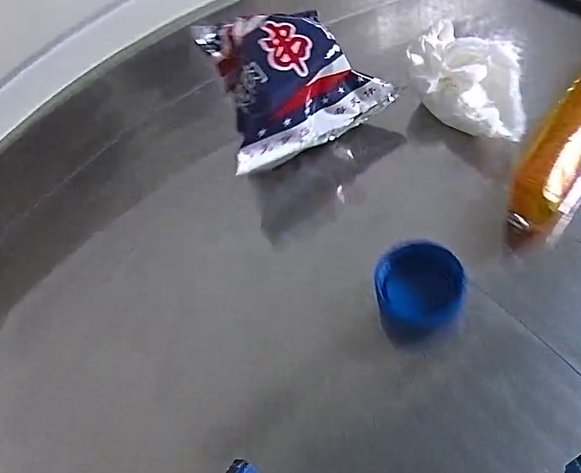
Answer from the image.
- blue bottle cap pixel: column 419, row 291
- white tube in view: no
- dark blue snack bag pixel: column 295, row 87
- estimated depth of pixel column 500, row 276: 6.5 inches
- crumpled white tissue position in the image: column 468, row 79
- depth to pixel column 394, row 107: 9.7 inches
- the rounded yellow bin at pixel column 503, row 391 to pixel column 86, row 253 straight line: not in the image
